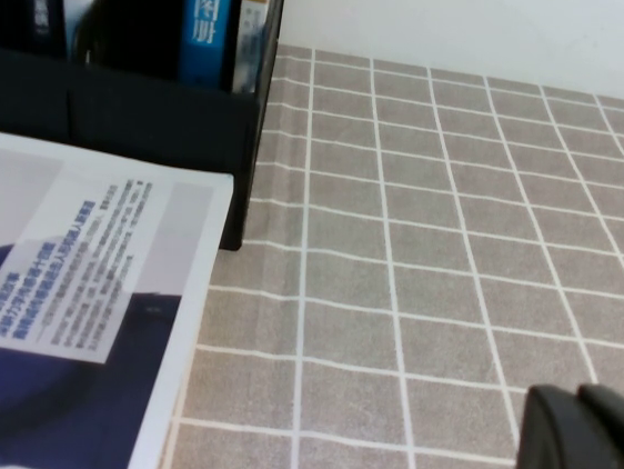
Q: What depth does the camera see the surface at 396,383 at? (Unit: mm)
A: It's about 317 millimeters away.
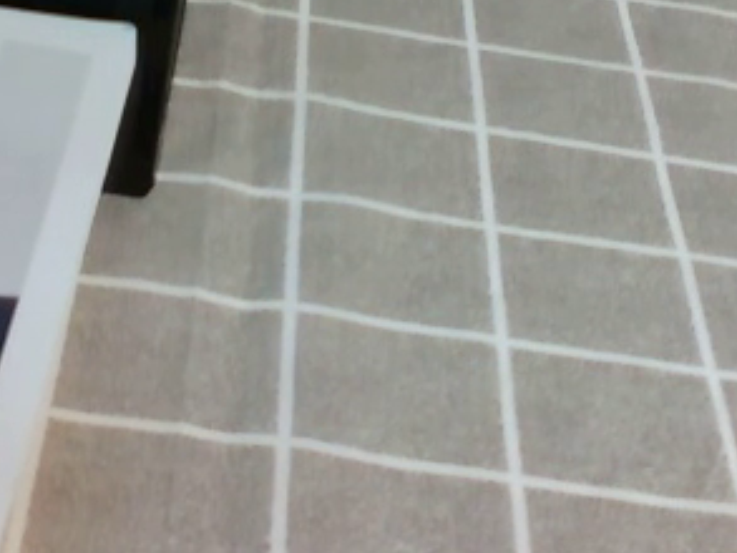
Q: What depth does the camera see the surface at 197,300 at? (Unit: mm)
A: It's about 344 millimeters away.
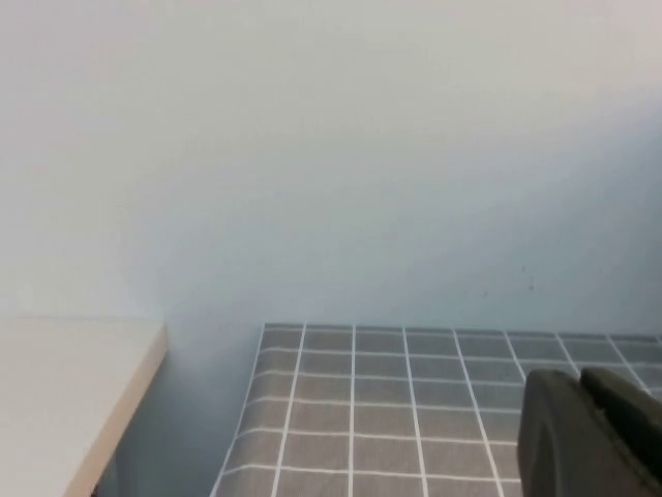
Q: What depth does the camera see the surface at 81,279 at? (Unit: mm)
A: It's about 672 millimeters away.
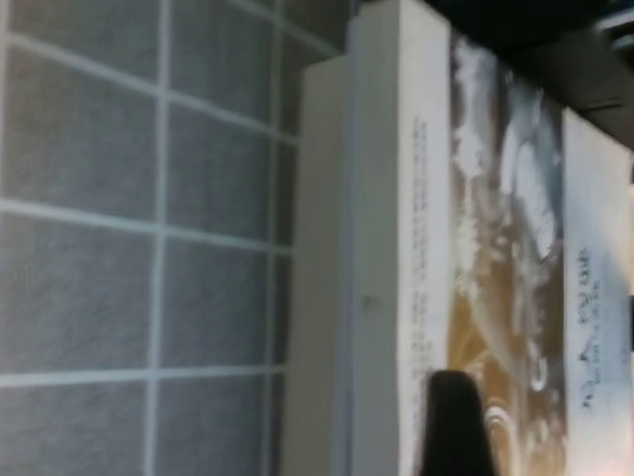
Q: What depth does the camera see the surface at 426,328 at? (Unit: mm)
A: It's about 218 millimeters away.
